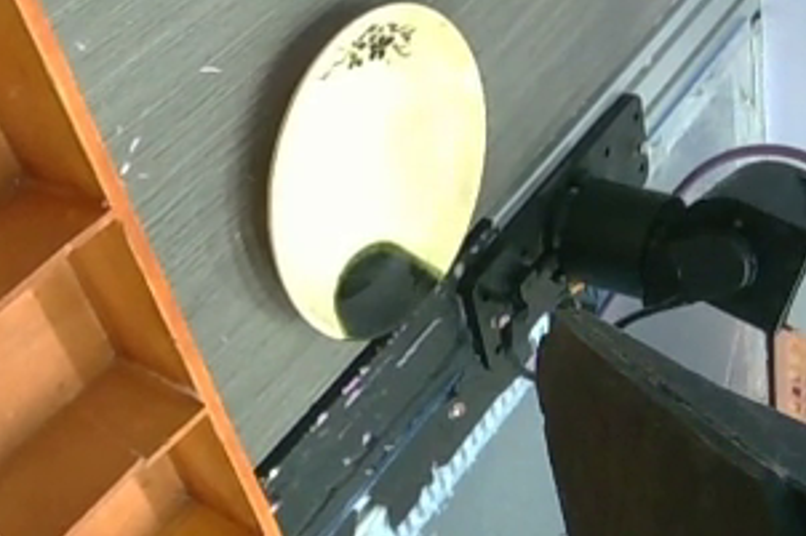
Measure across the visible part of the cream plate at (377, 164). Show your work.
True span ≈ 15.0 cm
Edges: (365, 338), (386, 3)
Apparent span = √((386 − 365)² + (338 − 3)²) = 336 px
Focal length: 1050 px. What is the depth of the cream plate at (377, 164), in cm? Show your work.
Depth = focal length × true span ÷ apparent span = 1050 × 15.0 ÷ 336 = 46.9 cm
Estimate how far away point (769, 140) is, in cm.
86.0
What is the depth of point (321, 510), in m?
0.51
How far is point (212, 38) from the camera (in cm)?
39.5
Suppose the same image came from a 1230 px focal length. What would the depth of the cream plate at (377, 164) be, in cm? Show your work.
Depth = focal length × true span ÷ apparent span = 1230 × 15.0 ÷ 336 = 54.9 cm
